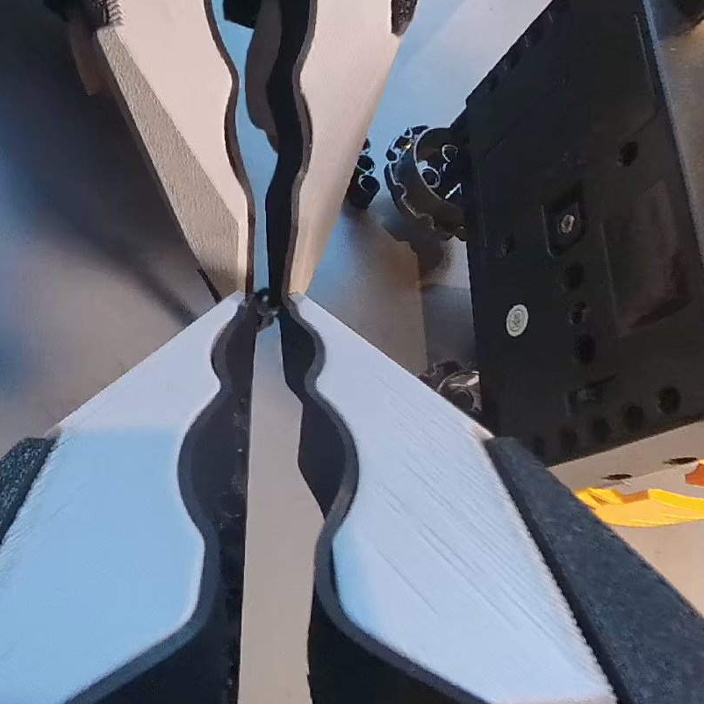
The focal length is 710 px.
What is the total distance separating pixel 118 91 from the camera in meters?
0.137

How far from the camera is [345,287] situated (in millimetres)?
213

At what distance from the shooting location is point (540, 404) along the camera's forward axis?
152 millimetres

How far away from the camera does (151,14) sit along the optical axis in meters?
0.132

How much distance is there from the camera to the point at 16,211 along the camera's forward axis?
0.179m

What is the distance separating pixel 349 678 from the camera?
0.236 ft

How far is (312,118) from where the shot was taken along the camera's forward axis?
0.492 ft

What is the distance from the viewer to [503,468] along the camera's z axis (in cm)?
9.3

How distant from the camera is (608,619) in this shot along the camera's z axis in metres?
0.074
